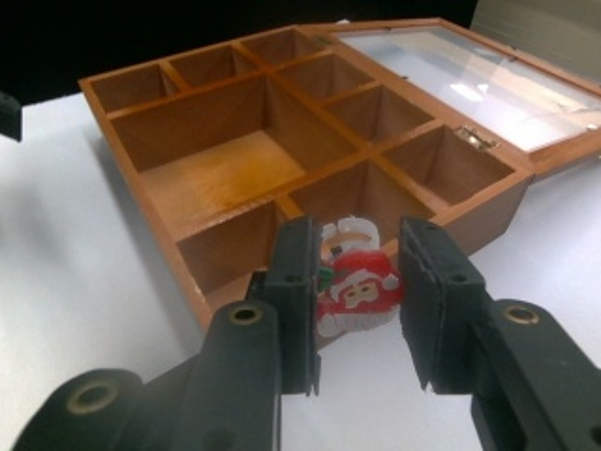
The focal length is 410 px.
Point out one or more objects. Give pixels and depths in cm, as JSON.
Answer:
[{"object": "wooden box", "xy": [233, 177], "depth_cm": 30.4}, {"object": "Santa charm", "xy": [355, 288], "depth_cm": 9.0}]

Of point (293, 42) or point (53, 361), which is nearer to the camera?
point (53, 361)

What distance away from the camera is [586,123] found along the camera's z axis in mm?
299

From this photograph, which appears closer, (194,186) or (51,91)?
(194,186)

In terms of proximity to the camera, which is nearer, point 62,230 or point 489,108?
point 62,230

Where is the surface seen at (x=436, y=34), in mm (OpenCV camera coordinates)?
(148, -207, 434)

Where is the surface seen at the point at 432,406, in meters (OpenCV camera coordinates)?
(0.062, 0.084, 0.187)

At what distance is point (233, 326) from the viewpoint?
6.7cm

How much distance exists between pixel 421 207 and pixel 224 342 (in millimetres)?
168

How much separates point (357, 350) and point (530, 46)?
1563mm

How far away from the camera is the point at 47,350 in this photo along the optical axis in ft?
0.711

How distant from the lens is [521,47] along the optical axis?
4.634ft

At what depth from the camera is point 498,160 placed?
230 millimetres

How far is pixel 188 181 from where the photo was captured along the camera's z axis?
0.992ft

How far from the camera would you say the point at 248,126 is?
33.6 centimetres

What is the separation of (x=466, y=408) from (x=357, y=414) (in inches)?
1.99

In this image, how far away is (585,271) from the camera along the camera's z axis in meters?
0.233

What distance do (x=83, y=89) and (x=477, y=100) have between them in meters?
0.317
